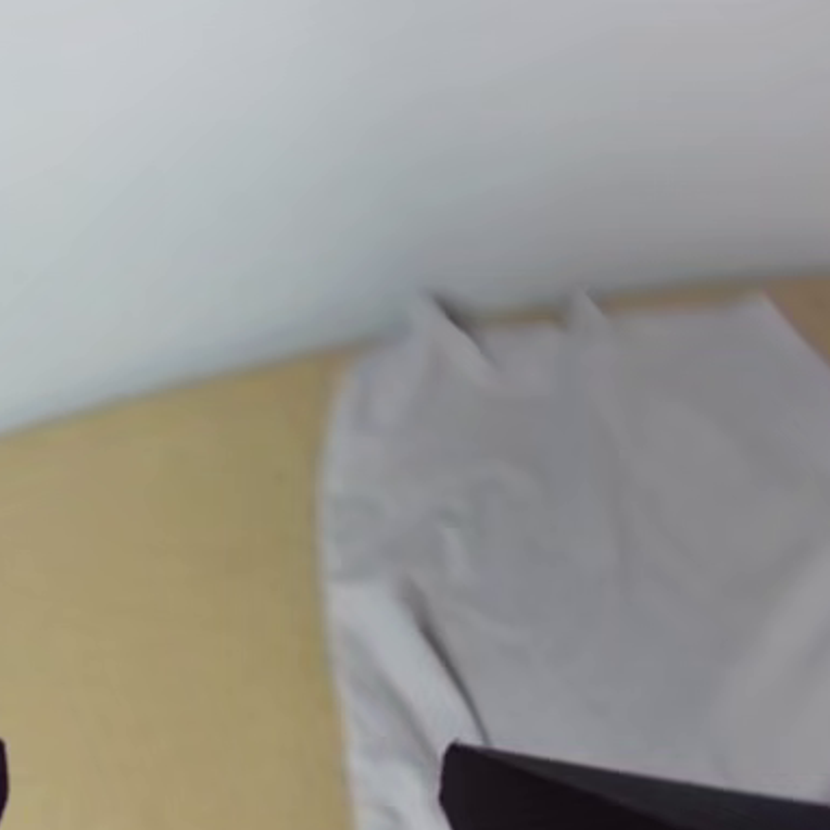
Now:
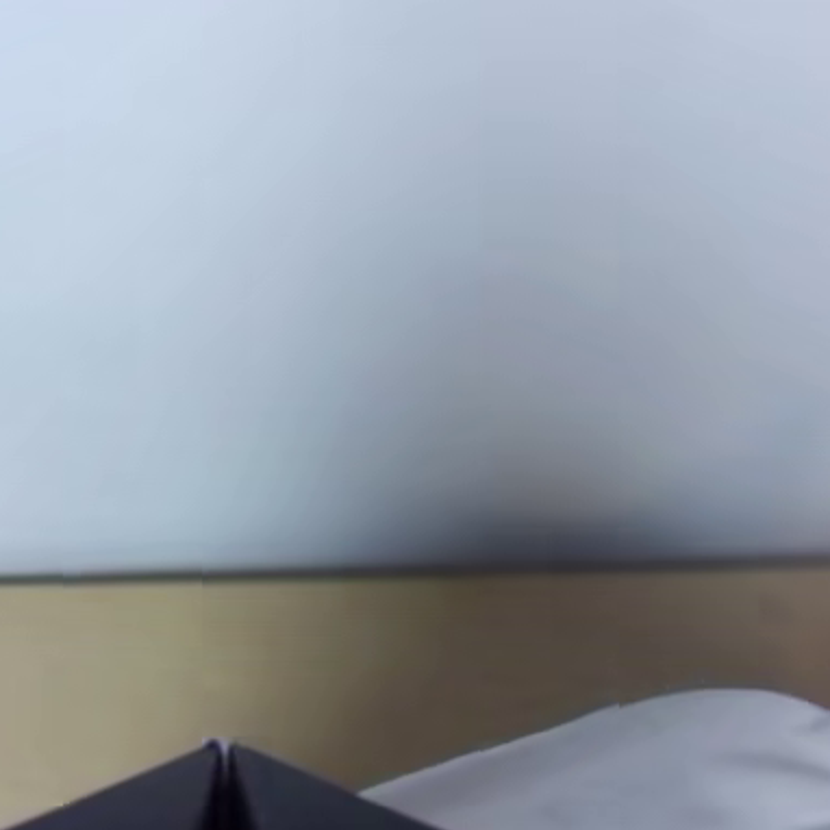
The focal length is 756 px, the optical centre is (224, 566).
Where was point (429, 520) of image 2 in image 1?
[480, 268]
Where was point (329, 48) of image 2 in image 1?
out of view
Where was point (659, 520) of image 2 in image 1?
[696, 243]
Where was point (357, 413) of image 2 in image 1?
[381, 169]
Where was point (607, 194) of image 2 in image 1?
out of view
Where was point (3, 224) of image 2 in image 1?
[40, 65]
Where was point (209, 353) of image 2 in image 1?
[238, 136]
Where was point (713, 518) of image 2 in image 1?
[747, 236]
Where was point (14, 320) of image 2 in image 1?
[68, 143]
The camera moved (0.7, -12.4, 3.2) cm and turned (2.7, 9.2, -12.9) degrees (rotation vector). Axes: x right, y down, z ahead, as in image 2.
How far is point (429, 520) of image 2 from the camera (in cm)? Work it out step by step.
Match in image 1: (480, 268)
Lens distortion: too large to triangulate
Estimated depth ≈ 50.2 cm
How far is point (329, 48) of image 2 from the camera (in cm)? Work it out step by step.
Match in image 1: out of view, so can't triangulate
Estimated depth ≈ 24.4 cm
